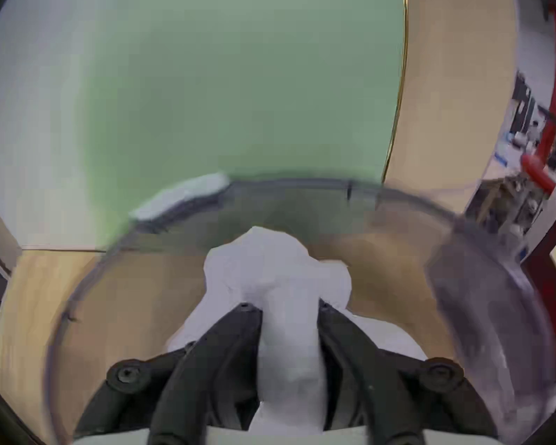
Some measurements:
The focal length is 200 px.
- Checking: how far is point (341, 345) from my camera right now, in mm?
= 64
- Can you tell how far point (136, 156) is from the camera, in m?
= 0.201
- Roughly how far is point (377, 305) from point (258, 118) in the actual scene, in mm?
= 266
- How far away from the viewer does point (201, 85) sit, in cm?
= 16.0
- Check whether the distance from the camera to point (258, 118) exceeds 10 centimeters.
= Yes
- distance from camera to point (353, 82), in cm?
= 16.8
